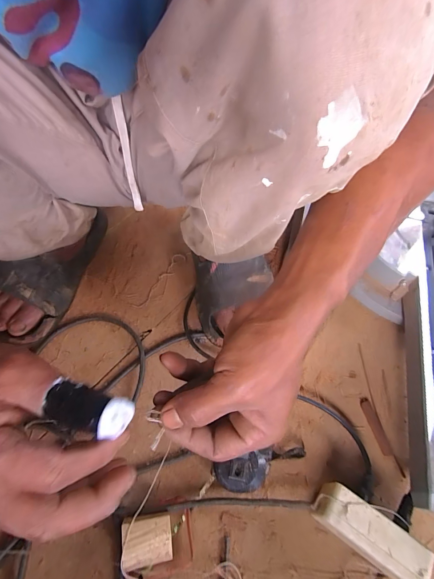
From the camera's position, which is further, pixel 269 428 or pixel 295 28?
pixel 269 428

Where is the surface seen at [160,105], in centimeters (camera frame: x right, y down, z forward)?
(-2.6, -8.6, 14.3)

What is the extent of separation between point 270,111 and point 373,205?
5.50 inches

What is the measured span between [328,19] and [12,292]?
1.566ft

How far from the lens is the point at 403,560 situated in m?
0.30

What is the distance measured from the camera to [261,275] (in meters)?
0.46

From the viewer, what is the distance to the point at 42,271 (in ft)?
1.43

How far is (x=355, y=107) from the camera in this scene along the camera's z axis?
12.3 centimetres

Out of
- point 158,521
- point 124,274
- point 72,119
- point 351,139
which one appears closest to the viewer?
point 351,139

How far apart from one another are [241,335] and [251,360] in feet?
0.07

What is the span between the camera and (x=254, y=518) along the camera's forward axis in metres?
0.35

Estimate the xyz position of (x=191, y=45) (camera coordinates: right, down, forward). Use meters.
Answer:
(-0.010, -0.095, 0.120)

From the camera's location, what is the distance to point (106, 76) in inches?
7.93

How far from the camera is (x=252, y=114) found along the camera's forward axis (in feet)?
0.45

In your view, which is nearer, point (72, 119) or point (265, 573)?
point (72, 119)

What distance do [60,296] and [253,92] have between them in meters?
0.42

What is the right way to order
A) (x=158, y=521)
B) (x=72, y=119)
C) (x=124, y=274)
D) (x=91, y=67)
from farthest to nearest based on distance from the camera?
(x=124, y=274) → (x=158, y=521) → (x=72, y=119) → (x=91, y=67)

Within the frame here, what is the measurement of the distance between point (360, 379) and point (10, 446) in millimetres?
422

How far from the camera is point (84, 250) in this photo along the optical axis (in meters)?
0.50

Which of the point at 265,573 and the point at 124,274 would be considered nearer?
the point at 265,573

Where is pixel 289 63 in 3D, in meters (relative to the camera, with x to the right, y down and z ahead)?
(0.026, -0.082, 0.112)

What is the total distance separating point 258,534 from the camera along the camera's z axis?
1.138ft

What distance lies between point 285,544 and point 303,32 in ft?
1.46
